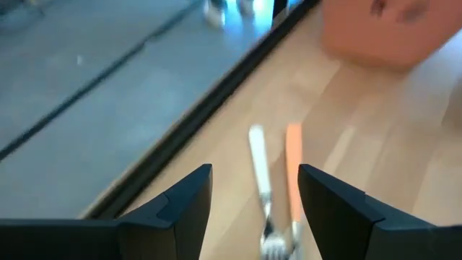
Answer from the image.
Left or right of the claw is the orange bin at (x=387, y=32)? Right
Calculate the tool-frame translation, excluding approach, that aligns the gripper with the silver fork at (x=273, y=248). Measure in inches. No need to be exact. Right: 1 inch, down: 5 inches
How far is it, along the gripper's heading, from the fingertips to the silver fork at (x=273, y=248), in inches? No need to be exact. 3 inches
what's the forward distance to the orange-handled fork at (x=294, y=150) from the fingertips along the tool axis
Measure in inches. No need to be exact. 6 inches
wrist cam says up or down from the gripper axis for the orange bin at (x=387, y=32)? Up
